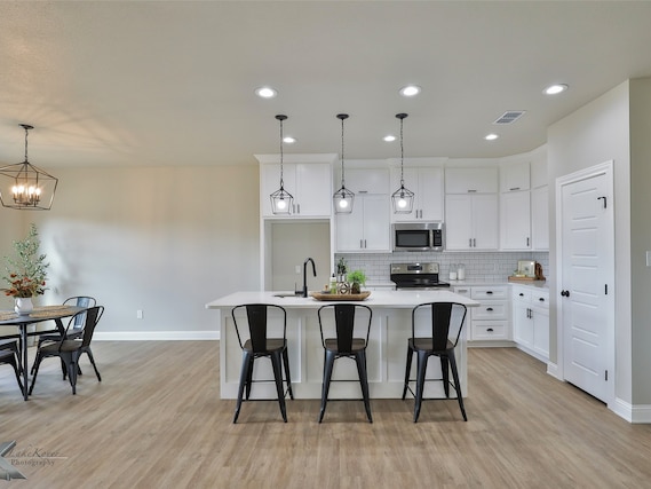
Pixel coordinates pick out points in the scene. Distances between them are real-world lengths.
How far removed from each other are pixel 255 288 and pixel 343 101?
3.58 metres

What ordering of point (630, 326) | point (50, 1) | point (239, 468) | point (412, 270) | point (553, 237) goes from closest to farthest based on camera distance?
point (50, 1) → point (239, 468) → point (630, 326) → point (553, 237) → point (412, 270)

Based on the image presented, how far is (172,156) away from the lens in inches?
214

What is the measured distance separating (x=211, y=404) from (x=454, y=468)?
2.20 meters

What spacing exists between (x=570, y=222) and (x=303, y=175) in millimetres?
3380

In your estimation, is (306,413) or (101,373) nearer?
(306,413)

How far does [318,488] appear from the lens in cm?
222

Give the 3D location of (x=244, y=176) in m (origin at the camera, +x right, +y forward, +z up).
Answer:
(-1.31, 6.07, 1.10)

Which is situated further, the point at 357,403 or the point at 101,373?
the point at 101,373

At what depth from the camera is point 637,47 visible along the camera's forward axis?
8.05 feet

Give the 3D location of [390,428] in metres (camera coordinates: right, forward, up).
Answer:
(0.52, 2.92, -1.46)

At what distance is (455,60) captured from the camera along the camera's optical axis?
264 cm

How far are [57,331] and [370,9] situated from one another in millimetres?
4718

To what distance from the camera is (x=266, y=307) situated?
3.03 m

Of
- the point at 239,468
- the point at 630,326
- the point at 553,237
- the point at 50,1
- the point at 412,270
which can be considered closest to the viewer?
the point at 50,1

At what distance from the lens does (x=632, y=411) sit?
9.54 feet

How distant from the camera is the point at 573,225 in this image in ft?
11.9

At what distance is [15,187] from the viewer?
12.9 feet

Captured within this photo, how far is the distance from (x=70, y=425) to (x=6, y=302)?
3763mm

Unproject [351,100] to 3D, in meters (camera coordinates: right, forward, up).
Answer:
(0.24, 3.37, 1.31)

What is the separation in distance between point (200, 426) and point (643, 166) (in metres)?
4.18

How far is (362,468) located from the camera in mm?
2403
